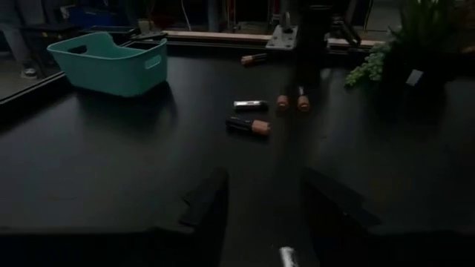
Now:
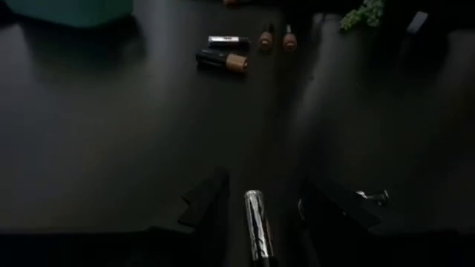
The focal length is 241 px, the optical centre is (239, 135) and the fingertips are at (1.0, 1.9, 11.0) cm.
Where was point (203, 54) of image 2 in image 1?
[232, 120]
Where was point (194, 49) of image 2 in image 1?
[222, 113]
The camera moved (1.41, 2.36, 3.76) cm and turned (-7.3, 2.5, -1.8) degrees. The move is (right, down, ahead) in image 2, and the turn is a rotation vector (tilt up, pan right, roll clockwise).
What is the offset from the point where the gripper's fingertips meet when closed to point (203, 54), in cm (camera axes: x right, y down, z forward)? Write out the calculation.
In image 1: (232, 120)
Lens distortion: small
Corrected for the turn = (232, 120) rotated by (7.3, -2.5, 1.8) degrees = (222, 88)
Disparity in y = 88 - 54 = 34 px
Pixels from centre = 88 - 135 = -47 px
Depth = (focal length * move down - pixels from centre * move ahead) / disparity = (241 * 2.36 - (-47) * 3.76) / 34 = (568.76 - (-176.72)) / 34 = 745.48 / 34 = 21.9 cm
Right of the camera = (x - centre x) * depth / focal length = (203 - 239) * 21.9 / 241 = -3.3 cm
Down from the camera = (y - centre y) * depth / focal length = (54 - 135) * 21.9 / 241 = -7.4 cm
From the fingertips = (right, down, depth) - fingertips = (-3.3, -7.4, 21.9) - (1.0, 1.9, 11.0) = (-4.3, -9.3, 10.9) cm
If I closed now, would that point be between the fingertips? no
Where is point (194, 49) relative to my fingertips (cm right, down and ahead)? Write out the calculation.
In image 1: (222, 113)
Lens distortion: small
Corrected for the turn = (222, 113) rotated by (7.3, -2.5, 1.8) degrees = (212, 81)
Disparity in y = 81 - 49 = 32 px
Pixels from centre = 81 - 135 = -54 px
Depth = (focal length * move down - pixels from centre * move ahead) / disparity = (241 * 2.36 - (-54) * 3.76) / 32 = (568.76 - (-203.04)) / 32 = 771.8 / 32 = 24.1 cm
Right of the camera = (x - centre x) * depth / focal length = (194 - 239) * 24.1 / 241 = -4.5 cm
Down from the camera = (y - centre y) * depth / focal length = (49 - 135) * 24.1 / 241 = -8.6 cm
From the fingertips = (right, down, depth) - fingertips = (-4.5, -8.6, 24.1) - (1.0, 1.9, 11.0) = (-5.5, -10.5, 13.1) cm
If I closed now, would that point be between the fingertips? no
